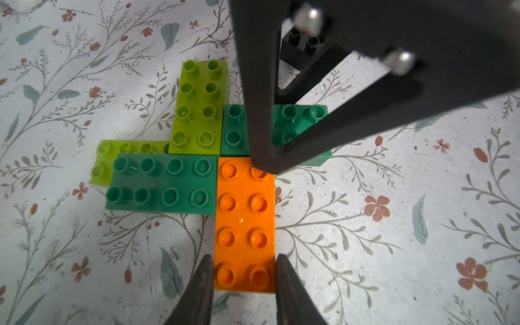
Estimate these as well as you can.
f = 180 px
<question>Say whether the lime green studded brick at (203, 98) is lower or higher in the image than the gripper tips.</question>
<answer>higher</answer>
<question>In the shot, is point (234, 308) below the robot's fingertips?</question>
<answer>yes</answer>
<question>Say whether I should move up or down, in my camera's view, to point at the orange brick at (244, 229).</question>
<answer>up</answer>
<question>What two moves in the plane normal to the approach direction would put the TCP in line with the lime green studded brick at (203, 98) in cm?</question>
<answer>left: 3cm; up: 7cm</answer>
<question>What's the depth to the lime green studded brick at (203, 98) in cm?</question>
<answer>approximately 11cm</answer>
